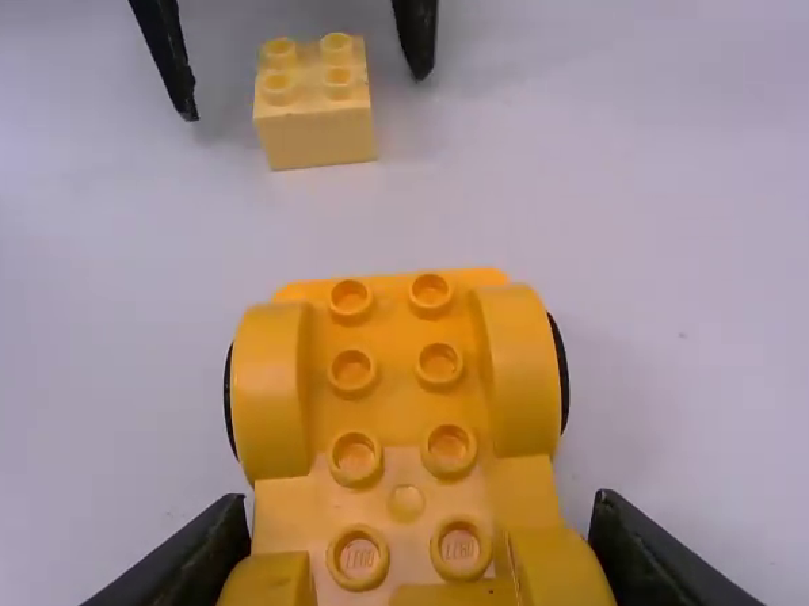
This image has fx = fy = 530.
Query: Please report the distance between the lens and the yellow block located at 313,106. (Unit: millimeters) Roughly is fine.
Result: ~143 mm
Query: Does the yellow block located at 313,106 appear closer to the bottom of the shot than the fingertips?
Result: no
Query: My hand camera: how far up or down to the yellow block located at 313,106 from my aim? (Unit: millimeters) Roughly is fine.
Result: up by 64 mm
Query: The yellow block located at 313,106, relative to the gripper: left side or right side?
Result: left
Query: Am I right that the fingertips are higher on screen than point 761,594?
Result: yes
